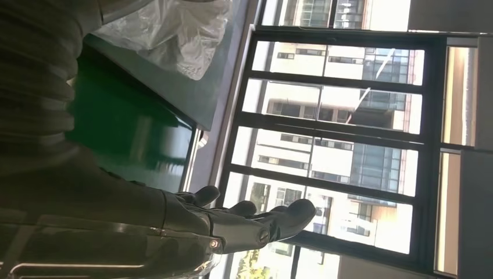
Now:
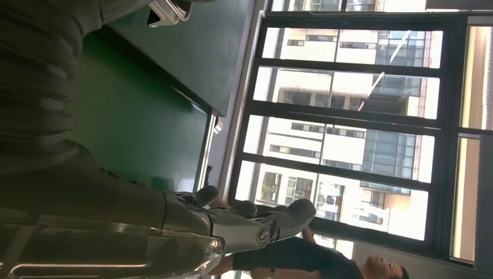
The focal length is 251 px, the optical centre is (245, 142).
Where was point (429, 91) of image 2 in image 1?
[413, 106]
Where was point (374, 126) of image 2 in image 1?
[360, 140]
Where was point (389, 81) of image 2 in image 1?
[376, 95]
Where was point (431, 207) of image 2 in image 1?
[416, 221]
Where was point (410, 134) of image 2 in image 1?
[395, 148]
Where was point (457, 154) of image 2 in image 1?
[440, 168]
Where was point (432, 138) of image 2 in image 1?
[416, 152]
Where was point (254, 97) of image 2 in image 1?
[243, 109]
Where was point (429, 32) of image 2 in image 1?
[413, 50]
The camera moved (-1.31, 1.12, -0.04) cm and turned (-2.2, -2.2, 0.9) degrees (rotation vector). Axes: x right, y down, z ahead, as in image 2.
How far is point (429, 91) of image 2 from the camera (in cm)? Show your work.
Match in image 1: (413, 106)
Lens distortion: small
With the camera's turn undone = (413, 106) rotated by (2.2, 2.2, -0.9) degrees = (428, 92)
Parallax in x = 428 − 429 = -1 px, too small to triangulate
Depth ≈ 181.6 cm
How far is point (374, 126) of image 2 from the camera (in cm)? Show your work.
Match in image 1: (360, 140)
Lens distortion: small
With the camera's turn undone = (360, 140) rotated by (2.2, 2.2, -0.9) degrees = (372, 128)
Parallax in x = 372 − 374 = -2 px, too small to triangulate
Depth ≈ 190.6 cm
